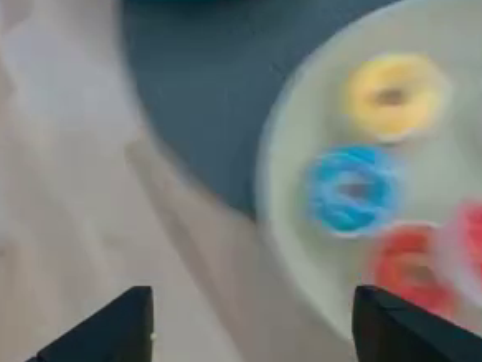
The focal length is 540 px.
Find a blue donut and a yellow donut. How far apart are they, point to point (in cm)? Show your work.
Blue donut: at (354, 185), depth ≈ 26.8 cm
Yellow donut: at (393, 91), depth ≈ 27.6 cm
Gap in the image plane ≈ 5.4 cm
Depth gap = 27.6 - 26.8 = 0.8 cm
Straight-line distance = √(gap in the image plane² + depth gap²) = √(5.4² + 0.8²) = 5.5 cm
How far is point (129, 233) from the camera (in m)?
0.32
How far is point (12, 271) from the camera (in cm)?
32.9
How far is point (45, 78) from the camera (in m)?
0.36
